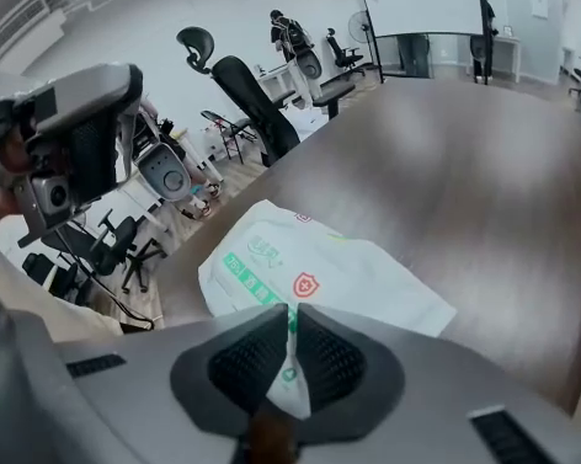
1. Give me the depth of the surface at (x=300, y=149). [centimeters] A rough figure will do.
around 33 centimeters
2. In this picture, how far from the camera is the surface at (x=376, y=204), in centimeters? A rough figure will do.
around 20 centimeters
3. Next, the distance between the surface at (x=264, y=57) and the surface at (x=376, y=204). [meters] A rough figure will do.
around 3.62 meters
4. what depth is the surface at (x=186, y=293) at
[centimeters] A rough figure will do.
around 22 centimeters
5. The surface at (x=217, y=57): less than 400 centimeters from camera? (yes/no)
yes
